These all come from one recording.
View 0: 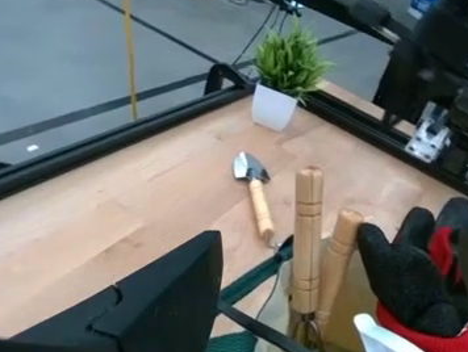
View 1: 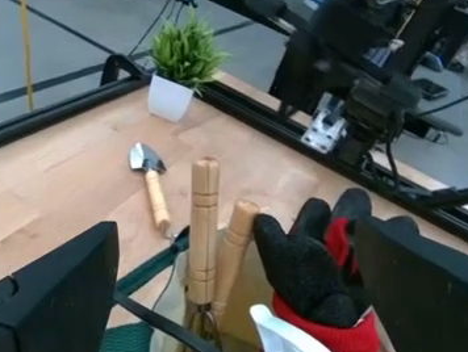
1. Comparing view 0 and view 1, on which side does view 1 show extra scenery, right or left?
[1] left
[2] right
[2] right
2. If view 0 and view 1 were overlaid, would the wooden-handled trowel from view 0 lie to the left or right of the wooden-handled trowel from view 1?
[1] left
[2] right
[2] right
